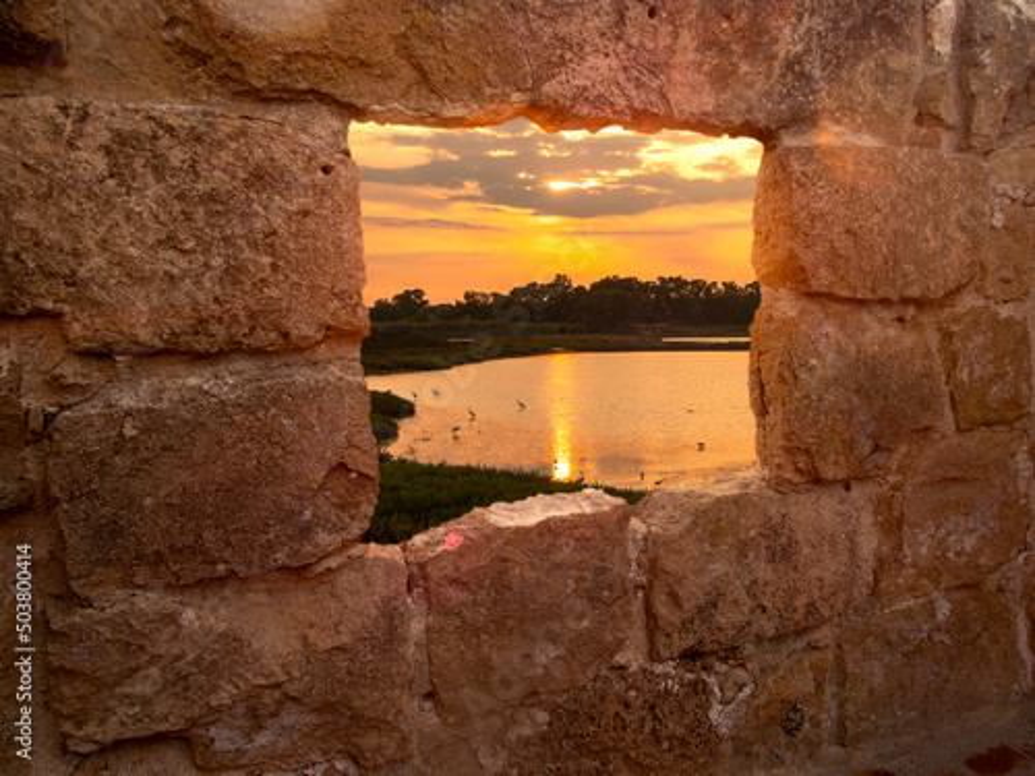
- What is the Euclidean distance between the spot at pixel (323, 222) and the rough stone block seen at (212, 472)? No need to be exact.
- 0.34m.
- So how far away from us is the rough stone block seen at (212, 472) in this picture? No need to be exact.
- 1.24m.
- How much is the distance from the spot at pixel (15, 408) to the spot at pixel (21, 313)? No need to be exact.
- 0.11m.
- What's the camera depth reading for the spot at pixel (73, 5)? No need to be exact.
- 1.20m.
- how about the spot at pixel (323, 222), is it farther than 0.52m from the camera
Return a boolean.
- True
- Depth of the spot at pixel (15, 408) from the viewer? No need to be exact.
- 1.20m.
